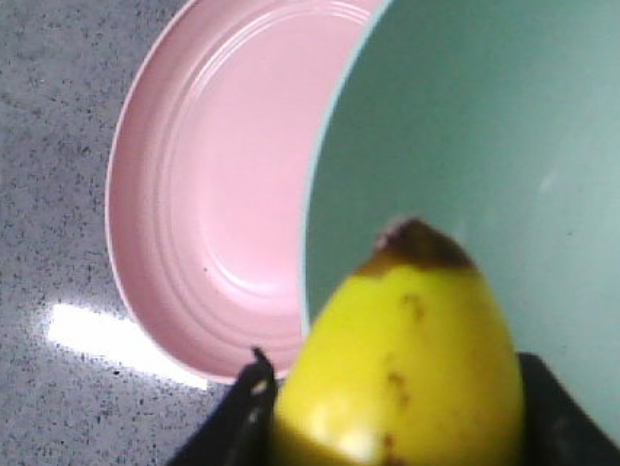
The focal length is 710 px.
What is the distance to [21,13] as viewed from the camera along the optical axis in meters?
0.548

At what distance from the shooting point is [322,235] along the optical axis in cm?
21.3

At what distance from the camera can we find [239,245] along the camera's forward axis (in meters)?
0.358

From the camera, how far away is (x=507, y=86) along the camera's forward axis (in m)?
0.225

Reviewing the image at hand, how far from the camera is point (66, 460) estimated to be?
41.6 cm

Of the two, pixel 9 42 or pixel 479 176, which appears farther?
pixel 9 42

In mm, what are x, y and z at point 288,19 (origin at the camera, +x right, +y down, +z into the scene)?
(-10, -106, 353)

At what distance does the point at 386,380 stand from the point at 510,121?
16.3 cm

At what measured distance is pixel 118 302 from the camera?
0.413 m

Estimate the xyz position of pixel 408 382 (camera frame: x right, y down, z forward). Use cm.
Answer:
(1.2, 1.8, 8.8)

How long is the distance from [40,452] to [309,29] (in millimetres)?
286

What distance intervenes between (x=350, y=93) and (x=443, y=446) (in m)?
0.140

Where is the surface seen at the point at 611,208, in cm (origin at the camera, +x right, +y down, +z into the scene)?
(10.1, -0.8, 23.2)

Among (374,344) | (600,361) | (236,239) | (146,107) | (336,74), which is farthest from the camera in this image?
(146,107)

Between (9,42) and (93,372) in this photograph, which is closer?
(93,372)

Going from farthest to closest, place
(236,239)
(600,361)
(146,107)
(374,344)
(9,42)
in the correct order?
(9,42), (146,107), (236,239), (600,361), (374,344)

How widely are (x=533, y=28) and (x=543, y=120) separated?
0.032 metres

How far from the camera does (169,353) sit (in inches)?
13.57

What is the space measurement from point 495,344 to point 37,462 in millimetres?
400

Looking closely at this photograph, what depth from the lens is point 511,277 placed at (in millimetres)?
234

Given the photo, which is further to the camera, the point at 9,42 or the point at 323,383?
the point at 9,42

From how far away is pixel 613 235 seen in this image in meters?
0.232

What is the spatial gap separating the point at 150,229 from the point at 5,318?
0.153m
